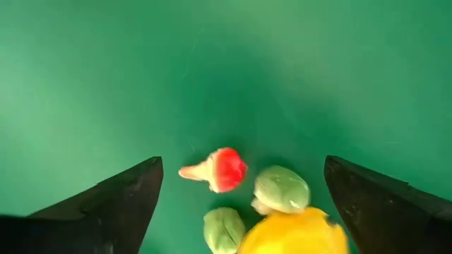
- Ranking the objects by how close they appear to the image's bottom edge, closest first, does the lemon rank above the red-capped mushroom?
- yes
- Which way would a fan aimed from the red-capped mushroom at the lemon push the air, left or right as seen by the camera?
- right
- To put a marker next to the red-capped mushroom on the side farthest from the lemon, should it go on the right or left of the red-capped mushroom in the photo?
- left
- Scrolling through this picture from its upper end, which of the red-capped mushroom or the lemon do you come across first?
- the red-capped mushroom
